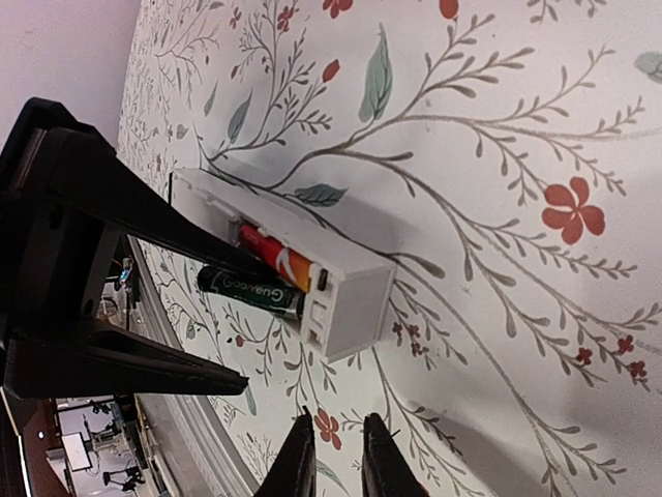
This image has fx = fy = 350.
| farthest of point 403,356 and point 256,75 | point 256,75 |
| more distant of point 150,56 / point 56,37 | point 56,37 |
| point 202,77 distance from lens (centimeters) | 20.5 |
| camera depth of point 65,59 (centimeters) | 44.1 |
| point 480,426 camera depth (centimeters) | 8.2 |
